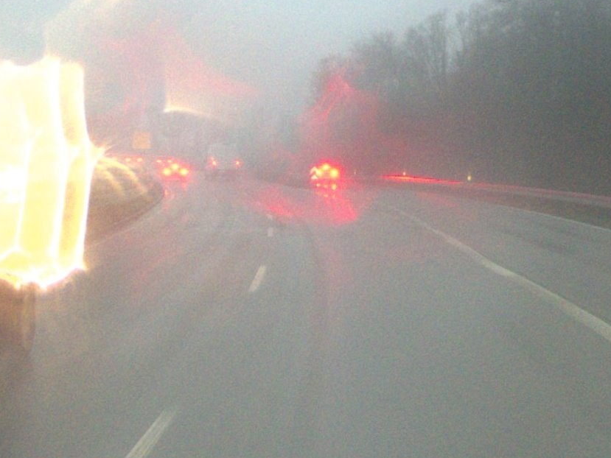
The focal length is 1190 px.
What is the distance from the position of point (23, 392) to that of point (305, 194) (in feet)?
215

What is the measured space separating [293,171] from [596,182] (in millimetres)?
41814

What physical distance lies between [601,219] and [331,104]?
41.4 m

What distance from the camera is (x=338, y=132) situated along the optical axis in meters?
73.9

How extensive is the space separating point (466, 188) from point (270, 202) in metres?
16.7

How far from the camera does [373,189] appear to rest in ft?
243

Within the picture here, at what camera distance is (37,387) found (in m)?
8.76

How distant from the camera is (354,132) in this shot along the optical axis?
2909 inches

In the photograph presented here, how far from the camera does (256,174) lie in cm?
7393

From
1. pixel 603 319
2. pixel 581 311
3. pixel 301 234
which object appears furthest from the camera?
pixel 301 234

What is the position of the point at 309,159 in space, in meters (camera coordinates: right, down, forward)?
(0.28, -4.12, 74.03)

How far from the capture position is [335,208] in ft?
243

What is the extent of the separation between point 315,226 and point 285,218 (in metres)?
1.88

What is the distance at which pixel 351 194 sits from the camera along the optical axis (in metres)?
74.1

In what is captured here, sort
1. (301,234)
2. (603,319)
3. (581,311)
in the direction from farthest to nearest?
(301,234), (581,311), (603,319)

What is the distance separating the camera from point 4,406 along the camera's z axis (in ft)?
27.1

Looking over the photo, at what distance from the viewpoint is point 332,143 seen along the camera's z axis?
73.9 metres

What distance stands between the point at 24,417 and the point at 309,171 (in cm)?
6654

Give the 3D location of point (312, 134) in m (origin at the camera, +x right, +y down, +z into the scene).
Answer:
(0.49, -5.62, 73.92)

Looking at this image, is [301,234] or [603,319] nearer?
[603,319]

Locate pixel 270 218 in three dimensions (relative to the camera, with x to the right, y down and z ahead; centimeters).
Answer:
(-214, -64, 7414)
